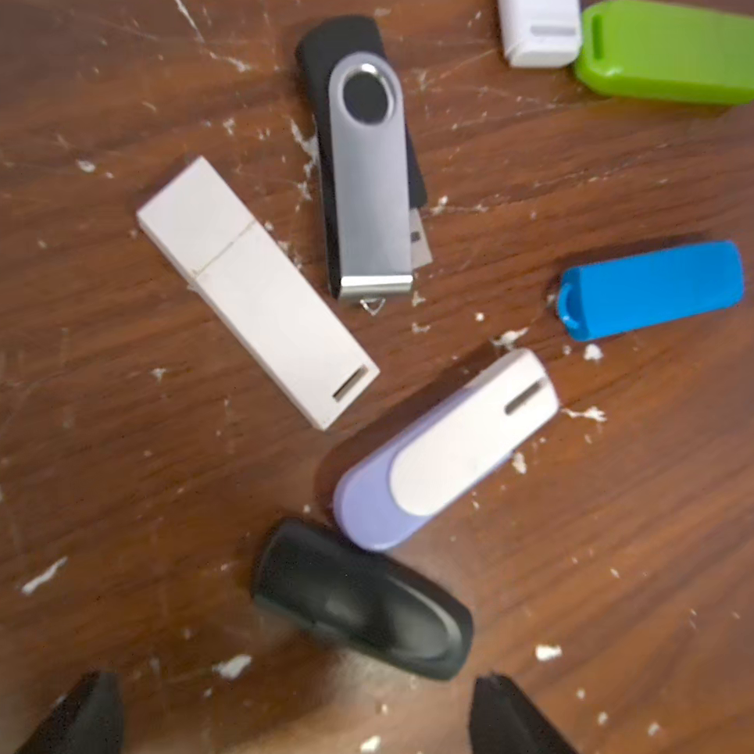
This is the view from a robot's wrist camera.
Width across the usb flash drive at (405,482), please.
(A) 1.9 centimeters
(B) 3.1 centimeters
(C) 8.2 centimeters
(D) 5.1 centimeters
A

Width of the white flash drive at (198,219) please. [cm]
1.9 centimeters

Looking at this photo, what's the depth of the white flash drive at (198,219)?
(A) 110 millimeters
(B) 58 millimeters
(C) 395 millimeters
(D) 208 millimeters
A

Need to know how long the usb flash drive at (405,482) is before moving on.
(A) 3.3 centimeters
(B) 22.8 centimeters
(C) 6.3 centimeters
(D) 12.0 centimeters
C

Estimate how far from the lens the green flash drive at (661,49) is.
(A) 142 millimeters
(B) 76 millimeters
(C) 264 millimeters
A

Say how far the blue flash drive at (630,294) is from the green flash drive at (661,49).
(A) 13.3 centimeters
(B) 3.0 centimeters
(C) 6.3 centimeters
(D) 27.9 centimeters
C

